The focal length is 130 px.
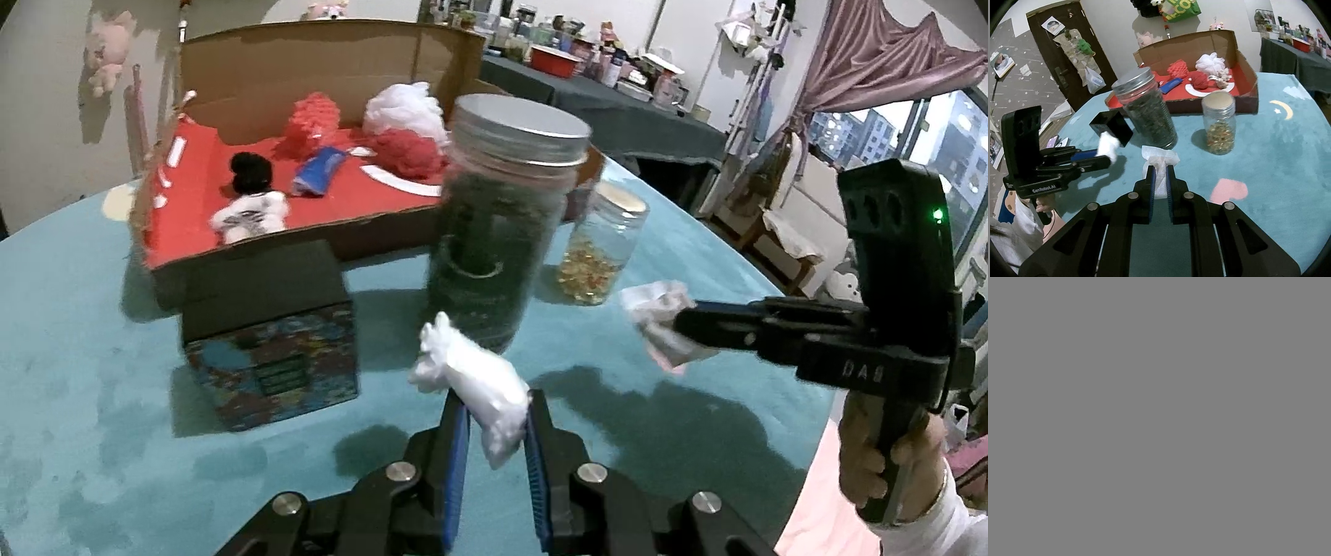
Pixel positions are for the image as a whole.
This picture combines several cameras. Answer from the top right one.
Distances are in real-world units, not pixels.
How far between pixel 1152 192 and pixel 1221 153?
127mm

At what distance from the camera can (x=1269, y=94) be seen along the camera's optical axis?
214mm

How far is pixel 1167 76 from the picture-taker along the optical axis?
46.0 cm

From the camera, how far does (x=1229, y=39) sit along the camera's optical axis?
277 millimetres

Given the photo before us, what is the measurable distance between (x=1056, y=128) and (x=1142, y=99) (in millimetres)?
1207

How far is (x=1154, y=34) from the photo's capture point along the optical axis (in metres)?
1.052

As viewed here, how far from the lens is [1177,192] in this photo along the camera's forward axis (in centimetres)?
8.2

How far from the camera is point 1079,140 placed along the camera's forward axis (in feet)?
1.171

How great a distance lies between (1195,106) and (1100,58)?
5.513 feet

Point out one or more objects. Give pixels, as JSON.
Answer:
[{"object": "crumpled white mesh cloth", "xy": [1159, 157]}, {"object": "teal cloth", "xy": [1278, 149]}]

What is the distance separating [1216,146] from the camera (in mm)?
164

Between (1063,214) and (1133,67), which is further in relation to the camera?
(1133,67)

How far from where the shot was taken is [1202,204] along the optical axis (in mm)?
68

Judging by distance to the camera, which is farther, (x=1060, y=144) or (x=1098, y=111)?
(x=1098, y=111)

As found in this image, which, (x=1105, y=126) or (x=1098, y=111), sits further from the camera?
(x=1098, y=111)

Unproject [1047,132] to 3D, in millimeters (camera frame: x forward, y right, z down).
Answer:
(848, -986, -33)

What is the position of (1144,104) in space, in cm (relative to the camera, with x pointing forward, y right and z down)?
(15.5, -1.8, -3.8)

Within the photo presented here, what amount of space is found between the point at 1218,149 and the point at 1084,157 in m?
0.191
